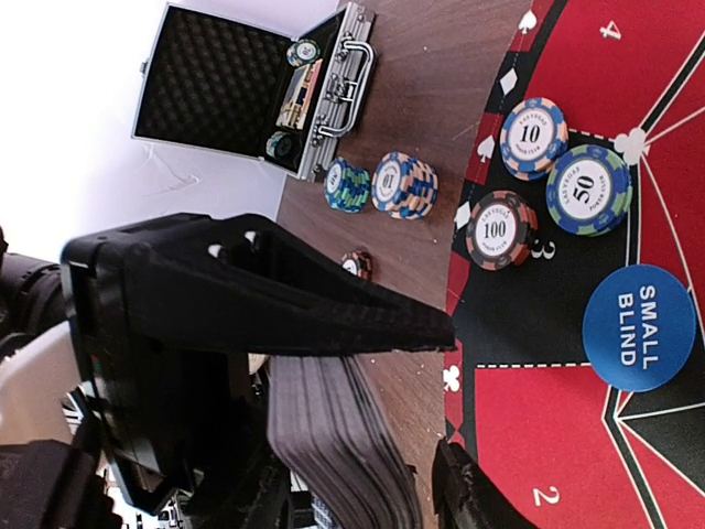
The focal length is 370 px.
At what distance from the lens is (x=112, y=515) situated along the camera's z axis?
58 millimetres

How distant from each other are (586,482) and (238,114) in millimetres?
579

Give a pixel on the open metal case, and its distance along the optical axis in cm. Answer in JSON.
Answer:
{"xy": [209, 88], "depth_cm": 48.1}

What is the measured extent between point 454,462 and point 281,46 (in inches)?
23.30

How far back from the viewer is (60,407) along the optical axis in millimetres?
75

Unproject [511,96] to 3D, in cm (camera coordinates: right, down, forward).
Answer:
(8.6, -9.2, 18.4)

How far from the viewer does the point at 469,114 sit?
21.6cm

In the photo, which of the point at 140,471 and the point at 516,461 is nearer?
the point at 140,471

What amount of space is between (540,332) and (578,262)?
0.120ft

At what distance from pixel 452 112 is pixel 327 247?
19.2cm

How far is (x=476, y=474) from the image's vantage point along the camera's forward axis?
71 millimetres

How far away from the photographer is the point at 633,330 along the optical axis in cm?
11.3

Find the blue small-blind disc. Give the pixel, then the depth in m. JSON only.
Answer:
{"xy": [639, 327], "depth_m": 0.112}

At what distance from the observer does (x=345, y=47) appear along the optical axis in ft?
1.11

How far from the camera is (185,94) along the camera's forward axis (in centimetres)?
46.6

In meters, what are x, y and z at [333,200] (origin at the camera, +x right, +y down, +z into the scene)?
(-0.021, -0.053, 0.321)

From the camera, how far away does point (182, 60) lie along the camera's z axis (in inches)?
17.43

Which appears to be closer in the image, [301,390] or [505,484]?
[301,390]

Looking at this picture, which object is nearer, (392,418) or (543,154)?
(543,154)
